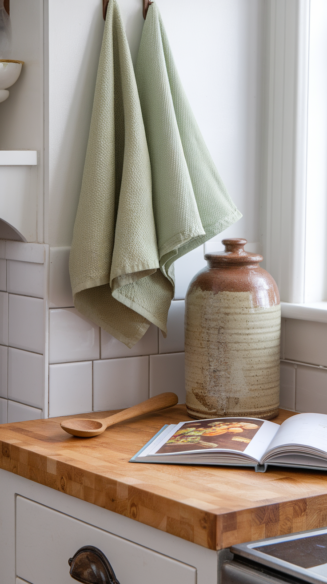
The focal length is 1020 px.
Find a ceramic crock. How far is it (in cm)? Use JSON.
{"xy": [232, 337], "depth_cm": 202.1}
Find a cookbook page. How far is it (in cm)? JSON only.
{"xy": [216, 437], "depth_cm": 185.5}
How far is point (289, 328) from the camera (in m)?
2.235
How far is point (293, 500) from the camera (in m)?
1.643
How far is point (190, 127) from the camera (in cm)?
209.9
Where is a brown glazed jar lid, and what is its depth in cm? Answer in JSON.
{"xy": [233, 254], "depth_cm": 207.0}
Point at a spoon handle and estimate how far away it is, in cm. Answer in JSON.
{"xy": [143, 408], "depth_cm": 205.9}
